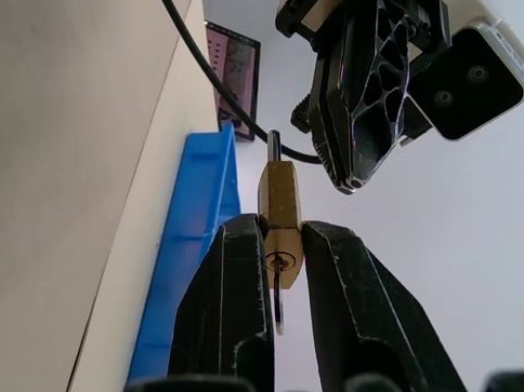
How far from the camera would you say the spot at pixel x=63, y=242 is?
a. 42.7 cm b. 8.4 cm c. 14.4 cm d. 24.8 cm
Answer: d
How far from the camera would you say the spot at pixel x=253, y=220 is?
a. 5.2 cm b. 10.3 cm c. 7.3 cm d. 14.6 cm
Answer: b
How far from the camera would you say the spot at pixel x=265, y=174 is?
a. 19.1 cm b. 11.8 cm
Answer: b
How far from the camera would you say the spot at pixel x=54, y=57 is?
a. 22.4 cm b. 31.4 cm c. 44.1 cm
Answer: a
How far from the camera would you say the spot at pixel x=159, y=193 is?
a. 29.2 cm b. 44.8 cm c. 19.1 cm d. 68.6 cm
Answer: b
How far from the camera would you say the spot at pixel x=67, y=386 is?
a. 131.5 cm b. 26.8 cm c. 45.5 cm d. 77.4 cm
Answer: b
